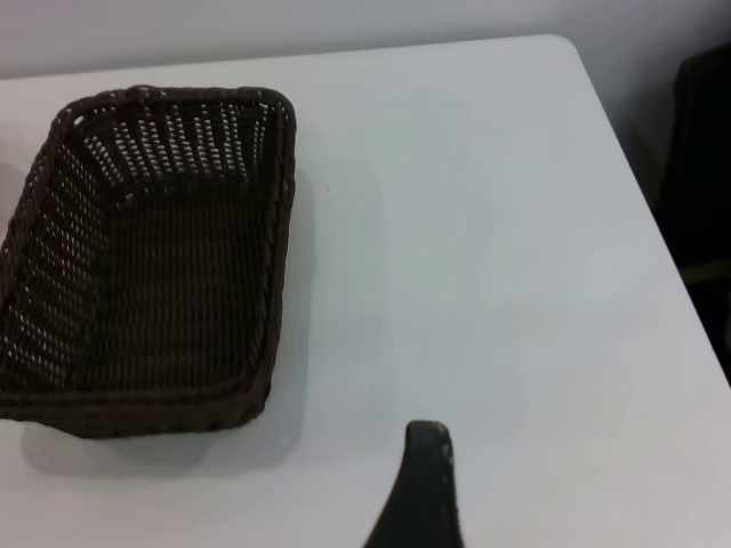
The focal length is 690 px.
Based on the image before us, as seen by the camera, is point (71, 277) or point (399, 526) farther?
point (71, 277)

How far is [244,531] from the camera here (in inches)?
18.48

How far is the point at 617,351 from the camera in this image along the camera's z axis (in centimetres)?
54.1

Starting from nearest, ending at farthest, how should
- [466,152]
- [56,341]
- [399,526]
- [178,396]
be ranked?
1. [399,526]
2. [178,396]
3. [56,341]
4. [466,152]

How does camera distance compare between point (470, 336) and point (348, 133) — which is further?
point (348, 133)

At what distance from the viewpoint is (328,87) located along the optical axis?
73.4 centimetres

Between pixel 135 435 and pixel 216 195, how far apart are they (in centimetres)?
24.3

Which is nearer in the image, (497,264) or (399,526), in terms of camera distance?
(399,526)

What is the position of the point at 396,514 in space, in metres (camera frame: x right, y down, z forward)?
(0.005, 0.032, 0.095)

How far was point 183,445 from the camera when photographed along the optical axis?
505mm

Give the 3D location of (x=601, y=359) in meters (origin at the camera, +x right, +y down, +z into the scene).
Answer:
(0.186, 0.061, 0.537)

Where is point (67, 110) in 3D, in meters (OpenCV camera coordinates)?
(-0.256, -0.149, 0.615)

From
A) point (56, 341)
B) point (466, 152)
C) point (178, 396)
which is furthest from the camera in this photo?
point (466, 152)

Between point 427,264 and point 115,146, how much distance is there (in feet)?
1.014

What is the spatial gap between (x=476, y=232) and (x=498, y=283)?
0.188 ft

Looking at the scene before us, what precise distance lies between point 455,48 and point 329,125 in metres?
0.180

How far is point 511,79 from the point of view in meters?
0.735

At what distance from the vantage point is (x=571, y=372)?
0.531m

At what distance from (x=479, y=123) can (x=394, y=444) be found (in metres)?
0.349

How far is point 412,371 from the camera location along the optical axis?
53.5 cm

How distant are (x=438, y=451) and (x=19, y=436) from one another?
486 millimetres

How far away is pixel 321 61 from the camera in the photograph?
0.761 metres

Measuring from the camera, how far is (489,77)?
73.8 cm
